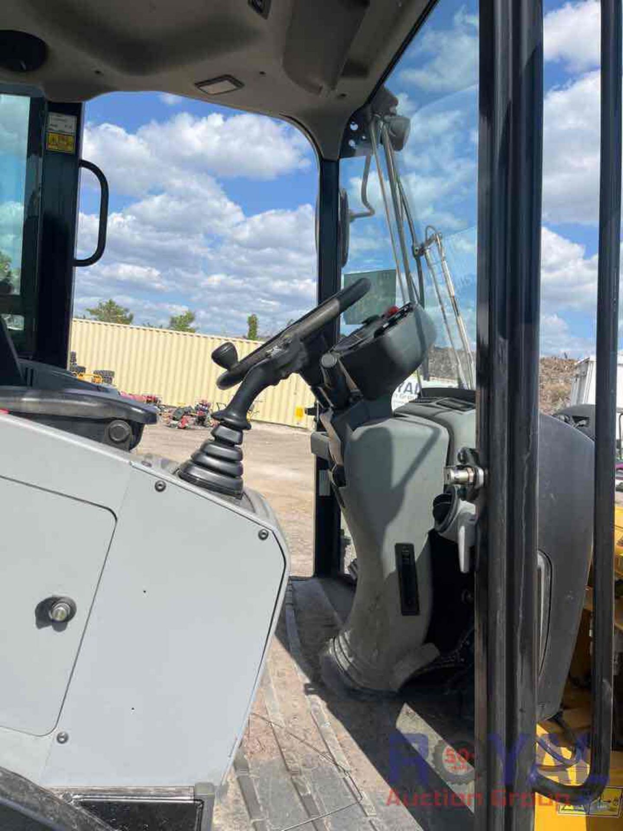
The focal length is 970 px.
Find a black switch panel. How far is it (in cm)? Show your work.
Location: (407, 578)
Endpoints: (404, 542), (411, 614)
Apparent size = √((411 - 404)² + (614 - 542)²) = 72 px
Actual size ≈ 15.0 cm
Distance from the camera = focal length · actual size / apparent size = 970 · 15.0 / 72 = 202.1 cm
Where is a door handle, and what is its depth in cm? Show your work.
Location: (101, 214)
Endpoints: (92, 264), (96, 165)
Apparent size = √((96 - 92)² + (264 - 165)²) = 99 px
Actual size ≈ 25.0 cm
Distance from the camera = focal length · actual size / apparent size = 970 · 25.0 / 99 = 244.9 cm
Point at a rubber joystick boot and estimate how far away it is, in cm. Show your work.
Location: (218, 461)
Endpoints: (206, 488), (234, 425)
Apparent size = √((234 - 206)² + (488 - 425)²) = 69 px
Actual size ≈ 11.2 cm
Distance from the camera = focal length · actual size / apparent size = 970 · 11.2 / 69 = 157.4 cm
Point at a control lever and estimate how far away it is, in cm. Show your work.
Location: (234, 421)
Endpoints: (201, 486), (286, 340)
Apparent size = √((286 - 201)² + (486 - 340)²) = 169 px
Actual size ≈ 28.1 cm
Distance from the camera = focal length · actual size / apparent size = 970 · 28.1 / 169 = 161.3 cm
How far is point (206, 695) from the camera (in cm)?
147.3
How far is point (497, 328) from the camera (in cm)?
148.6
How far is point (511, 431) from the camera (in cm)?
148.7
